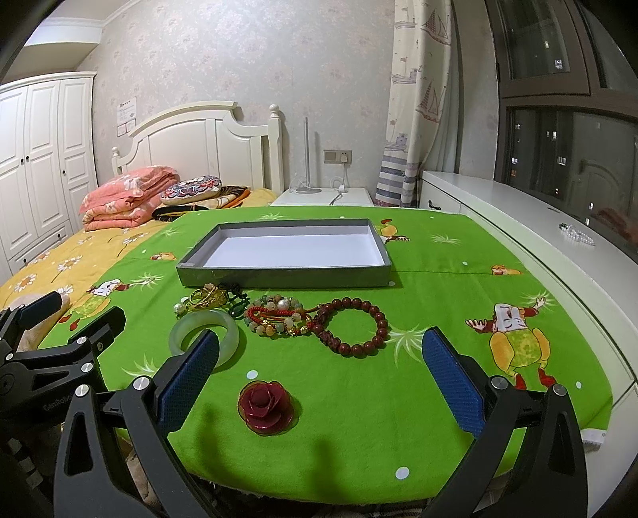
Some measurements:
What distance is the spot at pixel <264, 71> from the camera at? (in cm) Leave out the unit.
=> 118.5
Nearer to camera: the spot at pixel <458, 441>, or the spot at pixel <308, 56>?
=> spot at pixel <458, 441>
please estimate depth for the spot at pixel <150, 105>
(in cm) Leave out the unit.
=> 127.2
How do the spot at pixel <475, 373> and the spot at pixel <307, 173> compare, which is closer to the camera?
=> spot at pixel <475, 373>
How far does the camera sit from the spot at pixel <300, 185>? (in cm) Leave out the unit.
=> 154.2
